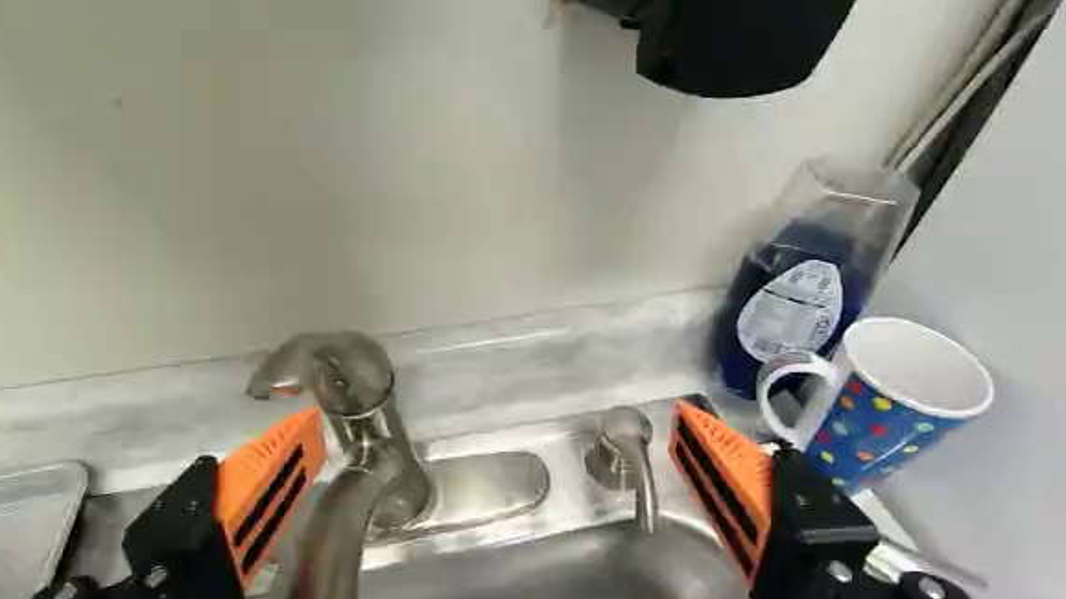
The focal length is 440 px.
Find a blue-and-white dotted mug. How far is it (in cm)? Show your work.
Location: (878, 430)
Edges: (841, 342), (914, 454)
Size in the image = sqrt((914 - 841)^2 + (454 - 342)^2) = 134 px
Physical size ≈ 9.0 cm
Distance from the camera = focal length * physical size / size in the image = 440 * 9.0 / 134 = 29.6 cm
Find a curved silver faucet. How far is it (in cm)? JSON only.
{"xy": [331, 590], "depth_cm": 15.4}
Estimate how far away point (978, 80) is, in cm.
28.9
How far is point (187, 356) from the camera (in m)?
0.35
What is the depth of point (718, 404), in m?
0.44
